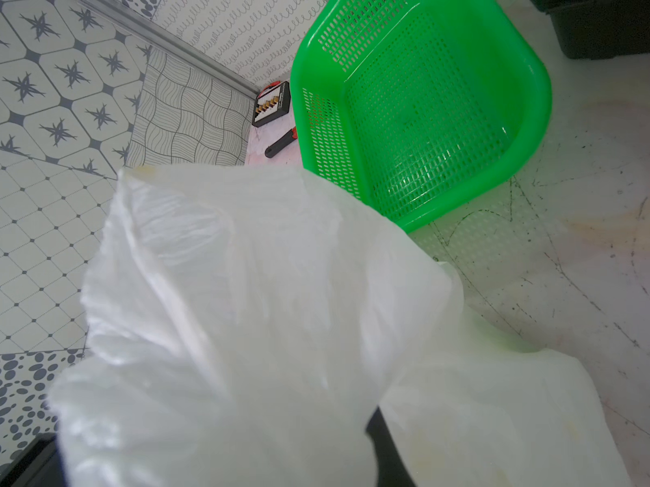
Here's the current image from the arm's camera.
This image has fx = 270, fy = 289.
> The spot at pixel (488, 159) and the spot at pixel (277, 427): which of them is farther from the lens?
spot at pixel (488, 159)
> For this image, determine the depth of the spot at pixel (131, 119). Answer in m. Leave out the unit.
0.640
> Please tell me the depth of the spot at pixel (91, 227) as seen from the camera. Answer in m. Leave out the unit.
0.611
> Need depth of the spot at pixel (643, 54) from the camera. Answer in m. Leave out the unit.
0.223
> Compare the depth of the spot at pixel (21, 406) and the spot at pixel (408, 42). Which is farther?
spot at pixel (21, 406)
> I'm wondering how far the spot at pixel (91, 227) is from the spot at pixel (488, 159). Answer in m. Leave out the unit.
0.760
